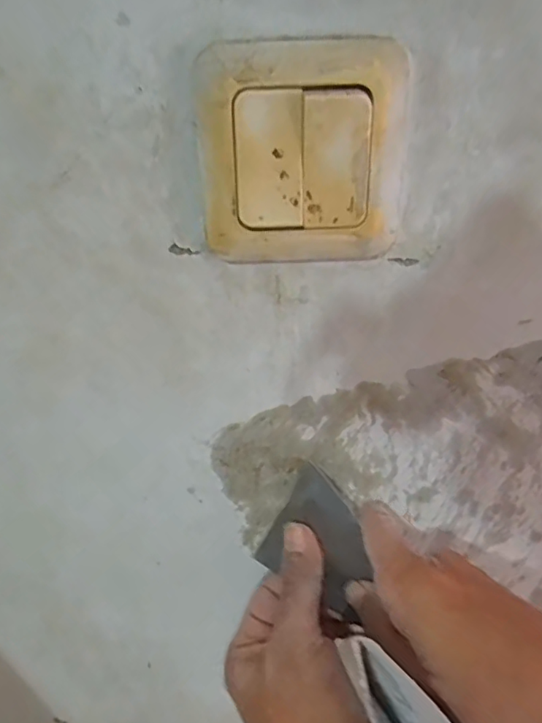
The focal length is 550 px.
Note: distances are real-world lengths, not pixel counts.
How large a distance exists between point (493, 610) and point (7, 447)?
238mm

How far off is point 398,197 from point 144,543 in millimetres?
230

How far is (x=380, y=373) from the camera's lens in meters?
0.27

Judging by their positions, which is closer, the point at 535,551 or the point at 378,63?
the point at 378,63

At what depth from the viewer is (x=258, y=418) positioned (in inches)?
10.91

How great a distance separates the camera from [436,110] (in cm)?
21.2

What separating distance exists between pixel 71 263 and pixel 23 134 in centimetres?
5.2

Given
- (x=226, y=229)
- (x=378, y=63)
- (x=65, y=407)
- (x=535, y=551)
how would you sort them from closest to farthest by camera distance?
(x=378, y=63) < (x=226, y=229) < (x=65, y=407) < (x=535, y=551)

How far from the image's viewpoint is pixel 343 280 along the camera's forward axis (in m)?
0.24

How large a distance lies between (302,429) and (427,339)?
0.249 ft

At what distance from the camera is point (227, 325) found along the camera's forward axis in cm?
25.2

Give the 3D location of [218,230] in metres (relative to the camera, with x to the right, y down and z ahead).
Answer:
(-0.021, -0.053, 0.223)

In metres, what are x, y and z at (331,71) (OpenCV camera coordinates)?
(0.022, -0.103, 0.197)

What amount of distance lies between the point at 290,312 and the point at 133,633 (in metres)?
0.24

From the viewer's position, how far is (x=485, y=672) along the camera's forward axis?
0.694 ft

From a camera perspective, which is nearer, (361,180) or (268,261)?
(361,180)

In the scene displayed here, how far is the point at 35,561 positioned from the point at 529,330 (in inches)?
11.63

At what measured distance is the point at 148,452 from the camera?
0.29 meters

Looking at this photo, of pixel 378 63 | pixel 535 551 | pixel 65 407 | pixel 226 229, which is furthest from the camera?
pixel 535 551

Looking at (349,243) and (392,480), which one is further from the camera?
(392,480)

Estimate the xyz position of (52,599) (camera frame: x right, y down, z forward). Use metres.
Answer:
(-0.132, 0.144, 0.335)

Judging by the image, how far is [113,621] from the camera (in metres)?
0.34

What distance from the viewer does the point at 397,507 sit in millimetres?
307
